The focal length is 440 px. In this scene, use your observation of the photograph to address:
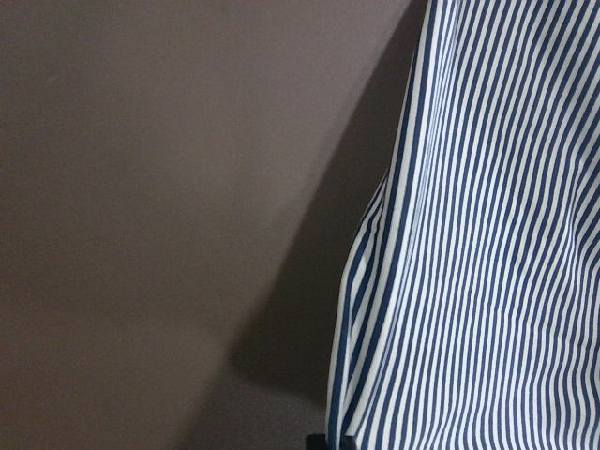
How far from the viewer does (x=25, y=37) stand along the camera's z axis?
0.204m

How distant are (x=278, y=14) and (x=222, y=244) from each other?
0.126 m

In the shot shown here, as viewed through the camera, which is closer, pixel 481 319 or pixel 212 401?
pixel 212 401

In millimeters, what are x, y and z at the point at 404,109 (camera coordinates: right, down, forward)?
(52, -59, 219)

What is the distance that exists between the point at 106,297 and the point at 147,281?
0.065ft

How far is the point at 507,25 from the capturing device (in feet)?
0.808

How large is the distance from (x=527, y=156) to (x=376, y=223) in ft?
0.366

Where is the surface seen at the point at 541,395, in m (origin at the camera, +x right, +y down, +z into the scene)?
(0.134, 0.093, 0.242)

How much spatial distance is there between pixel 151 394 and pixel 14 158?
0.127m

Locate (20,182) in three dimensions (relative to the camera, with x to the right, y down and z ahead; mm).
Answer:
(-129, -21, 200)

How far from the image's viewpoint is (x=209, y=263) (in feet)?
0.710

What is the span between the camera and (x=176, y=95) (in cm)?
21.8

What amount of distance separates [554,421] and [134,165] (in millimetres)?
262

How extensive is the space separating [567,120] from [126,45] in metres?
0.244

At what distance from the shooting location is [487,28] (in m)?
0.245

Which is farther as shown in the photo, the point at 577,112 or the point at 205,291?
the point at 577,112

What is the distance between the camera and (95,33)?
0.692 ft

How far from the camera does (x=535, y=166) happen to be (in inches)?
9.71

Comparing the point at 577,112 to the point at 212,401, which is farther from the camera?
the point at 577,112

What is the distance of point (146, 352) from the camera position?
20.8 cm

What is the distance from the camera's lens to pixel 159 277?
0.211 metres
